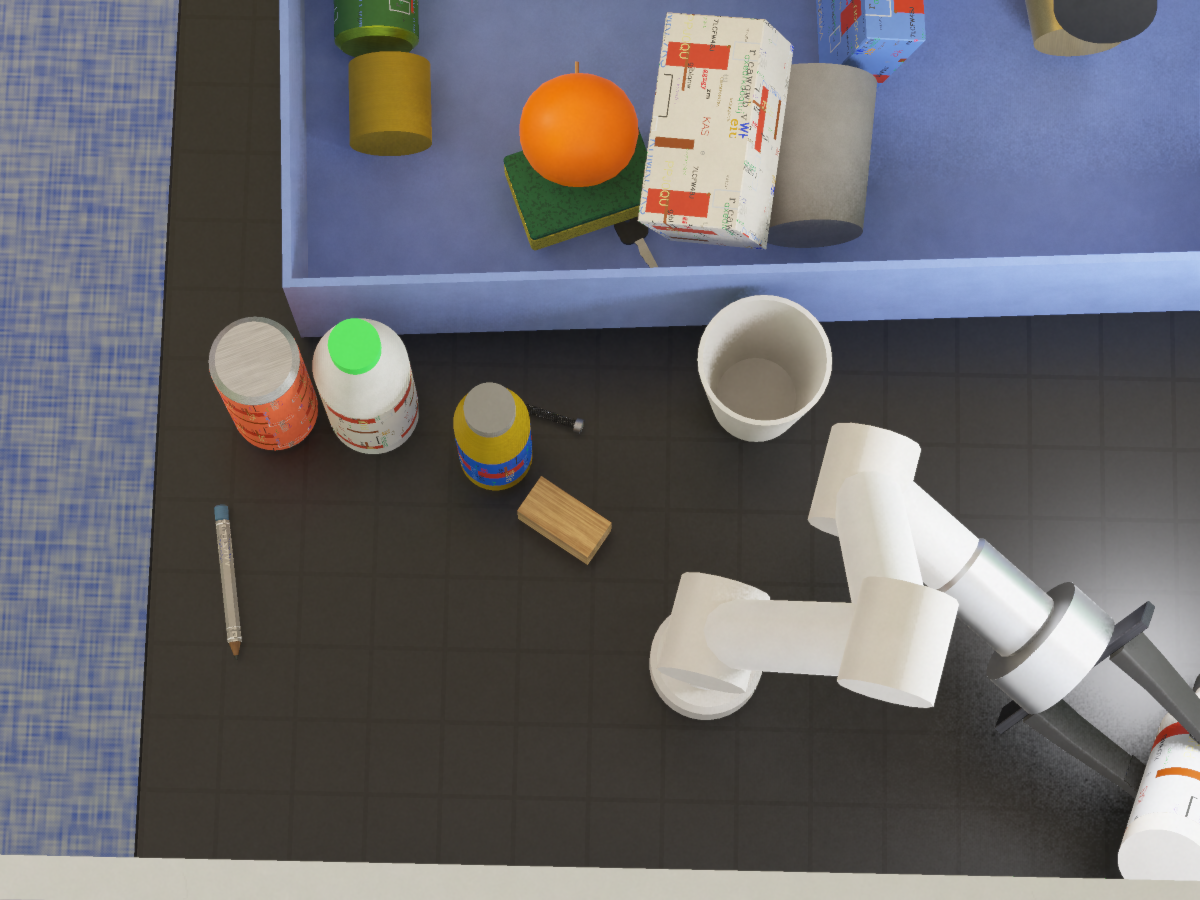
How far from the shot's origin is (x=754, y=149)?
182.4cm

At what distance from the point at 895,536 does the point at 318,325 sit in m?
0.421

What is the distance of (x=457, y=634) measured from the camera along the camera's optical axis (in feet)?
6.236

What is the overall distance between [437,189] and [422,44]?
0.097m

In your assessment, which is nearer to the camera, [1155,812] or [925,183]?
[1155,812]

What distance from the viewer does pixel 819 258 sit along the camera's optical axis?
1.949m

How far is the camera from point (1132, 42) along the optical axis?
1.979 metres

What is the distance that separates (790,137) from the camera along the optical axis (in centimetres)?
188.0

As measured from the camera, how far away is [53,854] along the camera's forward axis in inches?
106.07

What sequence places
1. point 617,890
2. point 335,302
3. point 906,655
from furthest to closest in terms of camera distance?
point 335,302 > point 906,655 > point 617,890

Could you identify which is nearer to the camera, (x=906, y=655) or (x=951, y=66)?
(x=906, y=655)

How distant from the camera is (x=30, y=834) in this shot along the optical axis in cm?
269.8

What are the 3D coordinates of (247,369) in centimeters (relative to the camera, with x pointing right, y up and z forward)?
(-20.4, 4.7, 179.7)

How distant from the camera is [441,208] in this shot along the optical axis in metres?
1.954

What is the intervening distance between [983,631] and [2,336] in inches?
50.76

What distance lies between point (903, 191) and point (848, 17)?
12.0cm

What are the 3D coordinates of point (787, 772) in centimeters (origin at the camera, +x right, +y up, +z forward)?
(11.4, -19.6, 188.4)
